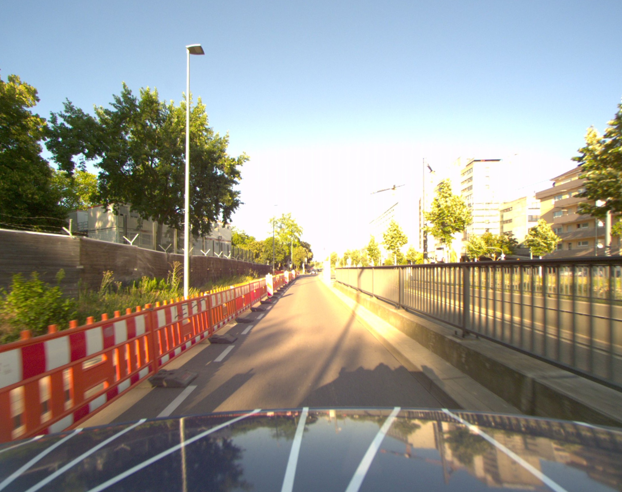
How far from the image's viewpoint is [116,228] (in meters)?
28.5

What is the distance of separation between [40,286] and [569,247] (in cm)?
6292

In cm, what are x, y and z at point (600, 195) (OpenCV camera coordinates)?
(831, -140, 810)

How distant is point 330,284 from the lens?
889 inches

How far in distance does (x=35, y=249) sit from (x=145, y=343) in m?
5.65

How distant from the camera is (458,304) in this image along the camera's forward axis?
3.57 metres

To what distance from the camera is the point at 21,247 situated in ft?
21.1

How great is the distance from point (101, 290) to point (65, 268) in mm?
1289

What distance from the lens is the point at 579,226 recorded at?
44.6 metres

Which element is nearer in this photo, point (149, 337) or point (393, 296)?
point (149, 337)

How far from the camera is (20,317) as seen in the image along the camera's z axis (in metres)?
4.88

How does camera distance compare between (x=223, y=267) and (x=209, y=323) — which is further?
(x=223, y=267)

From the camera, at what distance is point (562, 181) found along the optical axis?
161 feet

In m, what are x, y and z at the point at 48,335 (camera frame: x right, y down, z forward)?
(-4.98, 1.69, 4.92)

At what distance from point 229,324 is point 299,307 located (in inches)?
173

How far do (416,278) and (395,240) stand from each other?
2272cm

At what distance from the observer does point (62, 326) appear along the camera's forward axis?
507 centimetres

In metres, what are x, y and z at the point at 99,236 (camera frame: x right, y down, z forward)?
(-23.53, -0.96, 30.01)

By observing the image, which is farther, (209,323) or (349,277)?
(349,277)

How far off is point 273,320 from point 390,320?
4206 millimetres

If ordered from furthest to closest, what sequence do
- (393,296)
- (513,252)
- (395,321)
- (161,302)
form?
1. (513,252)
2. (161,302)
3. (393,296)
4. (395,321)

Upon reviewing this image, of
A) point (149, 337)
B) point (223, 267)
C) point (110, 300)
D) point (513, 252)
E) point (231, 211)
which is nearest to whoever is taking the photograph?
point (149, 337)

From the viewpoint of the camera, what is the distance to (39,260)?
669 cm
